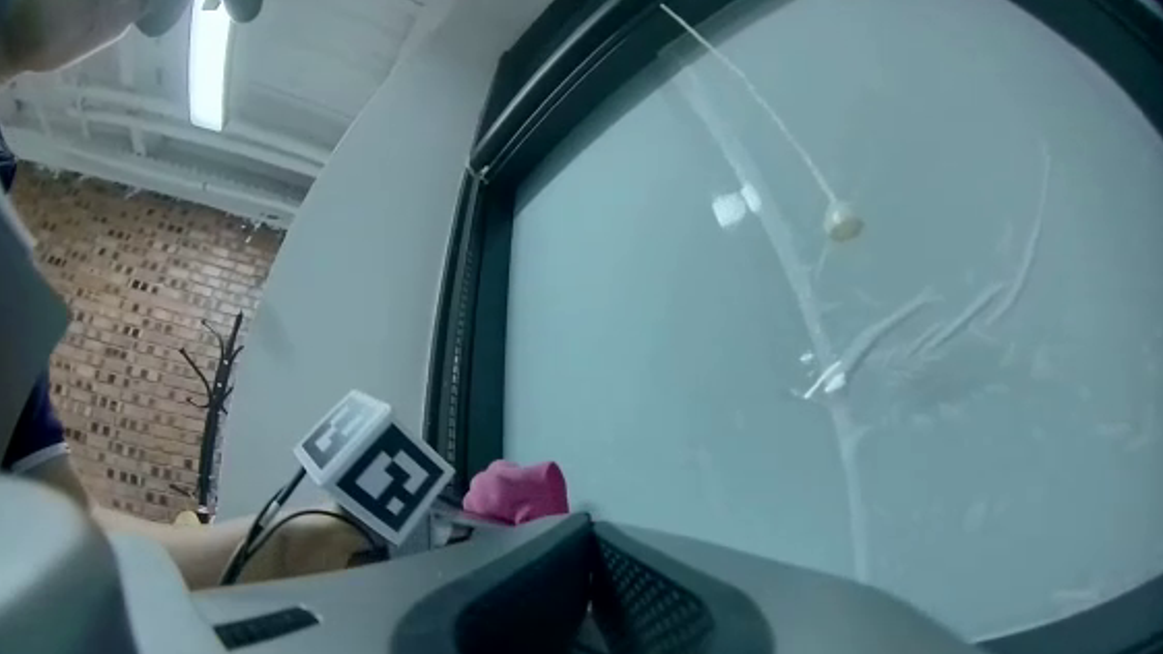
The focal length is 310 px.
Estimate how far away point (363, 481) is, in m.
0.157
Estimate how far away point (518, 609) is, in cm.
6.7
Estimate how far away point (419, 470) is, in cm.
18.2
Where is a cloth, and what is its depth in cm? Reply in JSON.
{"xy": [518, 489], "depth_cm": 27.6}
